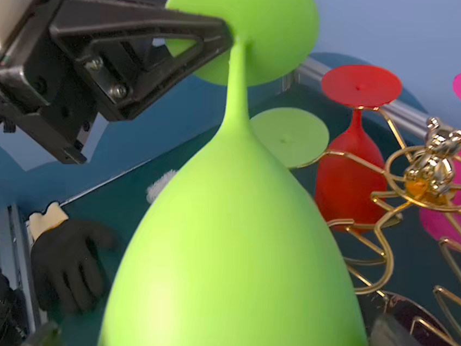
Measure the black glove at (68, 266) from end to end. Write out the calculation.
Real size ~ 13.3 cm
Endpoints: (58, 300), (83, 220)
Size in pixels = sqrt((83 - 58)**2 + (300 - 220)**2) = 84 px
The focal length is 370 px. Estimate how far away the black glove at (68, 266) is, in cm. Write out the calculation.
Depth = focal length * real size / size in pixels = 370 * 13.3 / 84 = 58.6 cm
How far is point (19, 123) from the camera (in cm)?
17.4
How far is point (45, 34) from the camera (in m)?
0.17
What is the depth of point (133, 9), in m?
0.17
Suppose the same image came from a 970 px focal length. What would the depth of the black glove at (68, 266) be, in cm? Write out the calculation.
Depth = focal length * real size / size in pixels = 970 * 13.3 / 84 = 153.6 cm
